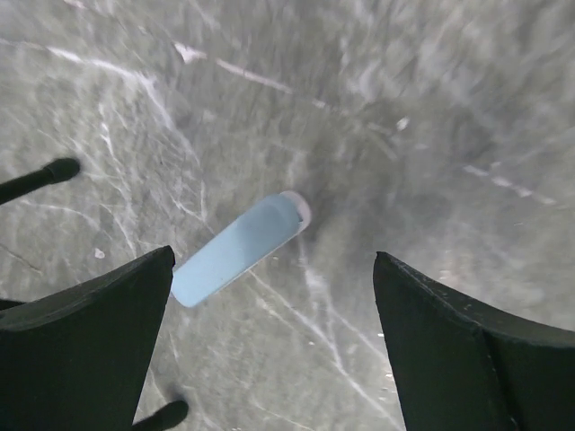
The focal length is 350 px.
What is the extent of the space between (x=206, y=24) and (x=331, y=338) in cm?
24.2

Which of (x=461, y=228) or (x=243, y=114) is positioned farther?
(x=243, y=114)

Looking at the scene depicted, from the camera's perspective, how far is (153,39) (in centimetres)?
26.0

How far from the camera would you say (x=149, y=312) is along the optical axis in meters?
0.126

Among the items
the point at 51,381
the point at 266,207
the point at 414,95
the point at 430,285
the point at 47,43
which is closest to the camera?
the point at 51,381

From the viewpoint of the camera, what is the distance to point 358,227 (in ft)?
0.782

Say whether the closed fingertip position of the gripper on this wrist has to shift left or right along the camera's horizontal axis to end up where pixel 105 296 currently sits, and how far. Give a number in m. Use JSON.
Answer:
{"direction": "left", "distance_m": 0.044}

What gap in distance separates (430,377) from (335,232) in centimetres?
15.5

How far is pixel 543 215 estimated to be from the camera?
8.29 inches

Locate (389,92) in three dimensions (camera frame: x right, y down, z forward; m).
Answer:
(0.066, -0.081, 0.224)

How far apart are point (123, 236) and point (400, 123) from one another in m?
0.227

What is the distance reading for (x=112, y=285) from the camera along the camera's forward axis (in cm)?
10.2

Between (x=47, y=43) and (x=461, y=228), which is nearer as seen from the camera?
(x=461, y=228)

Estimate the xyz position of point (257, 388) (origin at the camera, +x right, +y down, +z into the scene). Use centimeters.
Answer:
(-2.2, 13.2, 27.0)

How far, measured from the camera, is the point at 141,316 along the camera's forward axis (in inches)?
4.69

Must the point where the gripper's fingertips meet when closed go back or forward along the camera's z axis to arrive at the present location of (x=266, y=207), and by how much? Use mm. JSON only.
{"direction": "forward", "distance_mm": 51}

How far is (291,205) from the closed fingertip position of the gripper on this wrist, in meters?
0.064

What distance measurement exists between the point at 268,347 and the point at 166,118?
18.9cm

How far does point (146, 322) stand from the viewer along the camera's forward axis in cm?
12.4

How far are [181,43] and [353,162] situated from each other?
153 mm

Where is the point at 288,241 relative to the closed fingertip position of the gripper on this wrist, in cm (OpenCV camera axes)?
(0.8, 0.0, 10.2)

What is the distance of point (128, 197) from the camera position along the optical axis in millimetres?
280

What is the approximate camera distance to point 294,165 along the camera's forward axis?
0.803 ft

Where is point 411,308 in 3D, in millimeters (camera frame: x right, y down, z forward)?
(38, 27, 105)

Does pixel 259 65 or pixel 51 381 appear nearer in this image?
pixel 51 381

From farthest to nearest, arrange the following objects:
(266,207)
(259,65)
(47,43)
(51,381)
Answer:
(47,43)
(259,65)
(266,207)
(51,381)

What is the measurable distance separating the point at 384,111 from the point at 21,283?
0.344 m
